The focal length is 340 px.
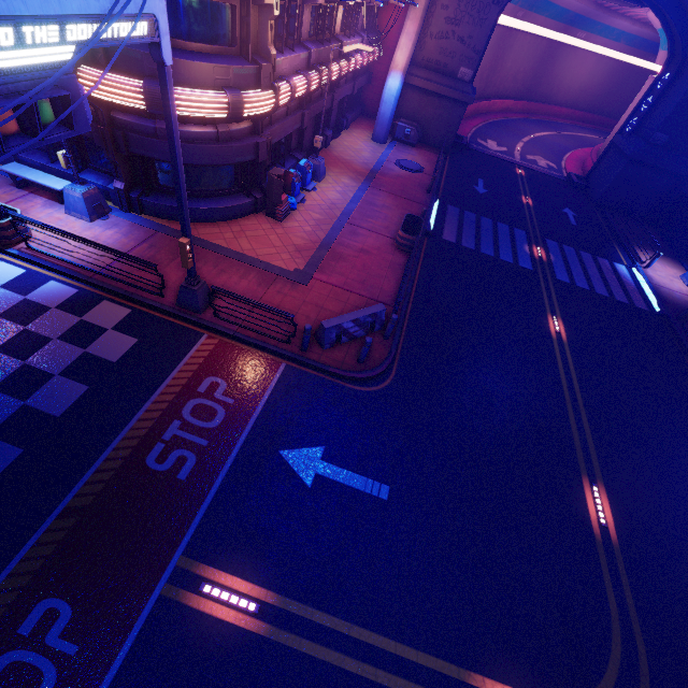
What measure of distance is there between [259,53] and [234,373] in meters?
11.1

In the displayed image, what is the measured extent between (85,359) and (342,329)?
23.5ft

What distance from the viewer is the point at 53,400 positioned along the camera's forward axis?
8.37m

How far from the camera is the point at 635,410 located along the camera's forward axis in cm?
1259

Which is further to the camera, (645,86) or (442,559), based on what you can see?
(645,86)

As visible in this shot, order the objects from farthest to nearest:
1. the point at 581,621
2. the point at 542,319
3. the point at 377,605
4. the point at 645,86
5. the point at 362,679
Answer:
the point at 645,86
the point at 542,319
the point at 581,621
the point at 377,605
the point at 362,679

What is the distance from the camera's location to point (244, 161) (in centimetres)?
1350

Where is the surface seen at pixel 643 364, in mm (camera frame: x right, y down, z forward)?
(12674, 887, 14562)

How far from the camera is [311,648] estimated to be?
251 inches

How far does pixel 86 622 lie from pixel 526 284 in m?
19.0

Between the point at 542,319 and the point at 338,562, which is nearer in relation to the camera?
the point at 338,562

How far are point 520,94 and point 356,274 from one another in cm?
4986

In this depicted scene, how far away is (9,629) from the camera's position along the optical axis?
5734 mm

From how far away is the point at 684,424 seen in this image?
12.6 metres

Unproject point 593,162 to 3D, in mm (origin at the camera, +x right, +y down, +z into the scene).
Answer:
(22705, -16455, 31250)

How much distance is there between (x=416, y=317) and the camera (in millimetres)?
13422

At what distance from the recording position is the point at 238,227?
47.8 ft

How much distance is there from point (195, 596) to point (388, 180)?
21913 millimetres

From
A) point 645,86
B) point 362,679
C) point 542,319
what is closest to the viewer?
point 362,679

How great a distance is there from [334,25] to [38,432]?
22.8 m

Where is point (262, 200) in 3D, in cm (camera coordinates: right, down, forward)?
(-365, -645, 1547)

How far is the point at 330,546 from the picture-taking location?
7555 mm

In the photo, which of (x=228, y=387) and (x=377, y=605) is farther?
(x=228, y=387)
